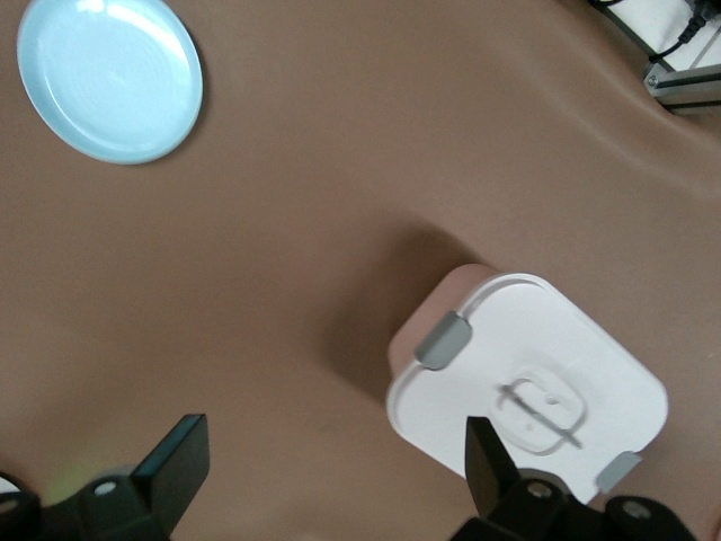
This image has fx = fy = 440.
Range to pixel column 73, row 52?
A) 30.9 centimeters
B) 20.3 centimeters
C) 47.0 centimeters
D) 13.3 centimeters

C

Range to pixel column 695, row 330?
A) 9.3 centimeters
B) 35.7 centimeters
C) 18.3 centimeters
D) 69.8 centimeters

D

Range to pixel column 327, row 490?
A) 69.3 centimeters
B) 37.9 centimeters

A

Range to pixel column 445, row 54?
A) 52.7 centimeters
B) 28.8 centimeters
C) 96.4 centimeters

A

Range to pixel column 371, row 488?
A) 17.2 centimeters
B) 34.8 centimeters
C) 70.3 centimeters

C

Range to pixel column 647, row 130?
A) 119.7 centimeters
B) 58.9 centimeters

B

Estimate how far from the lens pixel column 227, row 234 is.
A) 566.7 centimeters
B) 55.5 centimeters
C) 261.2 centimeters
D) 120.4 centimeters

B

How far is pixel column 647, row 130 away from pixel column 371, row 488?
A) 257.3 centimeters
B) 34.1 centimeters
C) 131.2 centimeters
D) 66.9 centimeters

D

